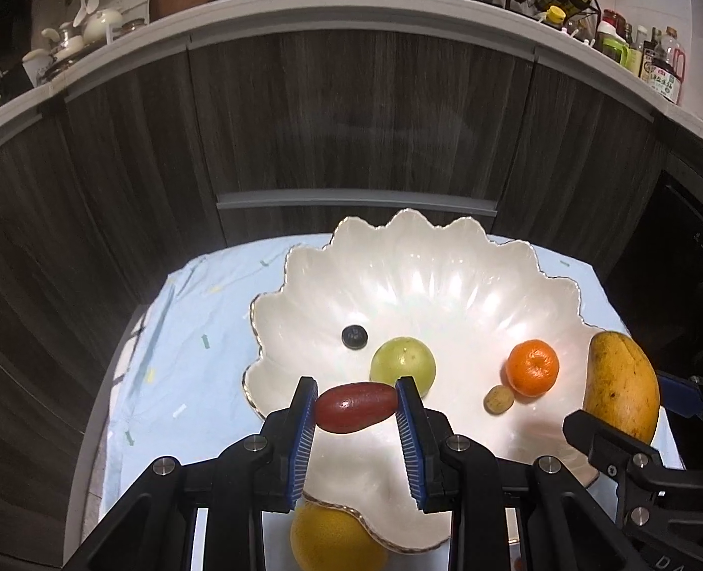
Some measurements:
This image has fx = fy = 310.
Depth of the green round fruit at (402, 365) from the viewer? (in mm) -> I'd say 202 millimeters.
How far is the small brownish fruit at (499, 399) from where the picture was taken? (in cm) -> About 20.4 centimeters from the camera.
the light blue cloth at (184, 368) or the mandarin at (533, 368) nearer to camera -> The mandarin is nearer the lens.
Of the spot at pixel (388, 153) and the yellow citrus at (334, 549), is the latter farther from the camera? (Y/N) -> N
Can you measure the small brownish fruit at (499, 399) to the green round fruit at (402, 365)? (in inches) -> Estimated: 3.3 inches.
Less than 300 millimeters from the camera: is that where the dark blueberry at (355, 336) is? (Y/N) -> Y
